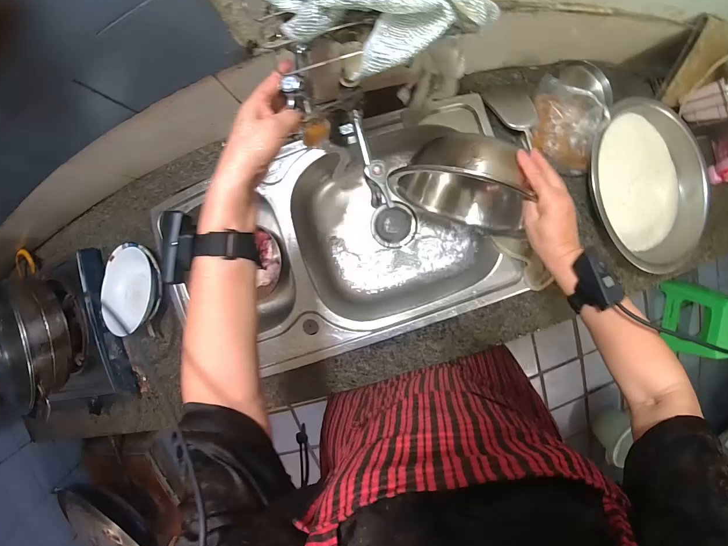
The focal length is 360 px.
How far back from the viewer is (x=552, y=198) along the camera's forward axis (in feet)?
1.26

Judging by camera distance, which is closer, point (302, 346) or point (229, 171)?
point (229, 171)

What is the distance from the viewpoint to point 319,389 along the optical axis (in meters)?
0.74

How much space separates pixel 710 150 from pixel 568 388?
1.26 metres

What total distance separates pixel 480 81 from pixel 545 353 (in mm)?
1234

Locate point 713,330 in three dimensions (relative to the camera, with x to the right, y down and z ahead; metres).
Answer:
(1.473, 0.253, 0.958)

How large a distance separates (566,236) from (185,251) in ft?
1.40

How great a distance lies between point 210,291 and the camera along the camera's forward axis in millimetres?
310

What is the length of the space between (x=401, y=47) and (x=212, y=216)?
218mm

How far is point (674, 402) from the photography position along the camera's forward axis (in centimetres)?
23.7

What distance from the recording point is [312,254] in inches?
32.78

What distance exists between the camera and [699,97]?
1.461 feet

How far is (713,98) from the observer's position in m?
0.41

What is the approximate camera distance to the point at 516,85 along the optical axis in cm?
64.1

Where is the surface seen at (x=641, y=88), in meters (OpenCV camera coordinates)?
(0.704, -0.508, 0.634)

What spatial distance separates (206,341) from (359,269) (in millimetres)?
598

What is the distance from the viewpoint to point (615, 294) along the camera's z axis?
0.32 metres

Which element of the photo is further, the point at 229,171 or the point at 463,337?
the point at 463,337

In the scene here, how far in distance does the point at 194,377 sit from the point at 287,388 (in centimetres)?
44.6

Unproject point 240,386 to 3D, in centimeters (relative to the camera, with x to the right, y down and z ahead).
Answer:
(-12.0, 10.5, 31.4)
